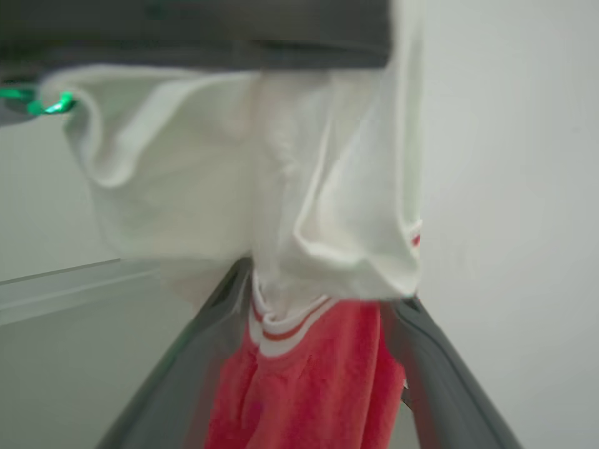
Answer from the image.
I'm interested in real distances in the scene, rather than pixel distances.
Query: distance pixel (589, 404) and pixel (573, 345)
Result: 0.095 m
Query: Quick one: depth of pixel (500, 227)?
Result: 0.425 m
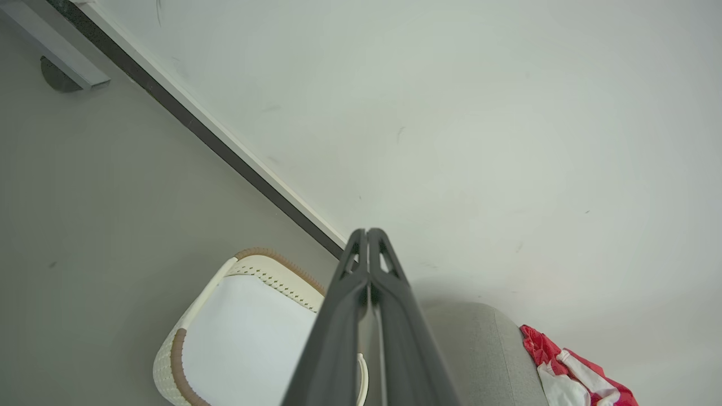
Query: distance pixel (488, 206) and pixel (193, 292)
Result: 0.630 m
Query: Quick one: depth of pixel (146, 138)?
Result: 0.534 m
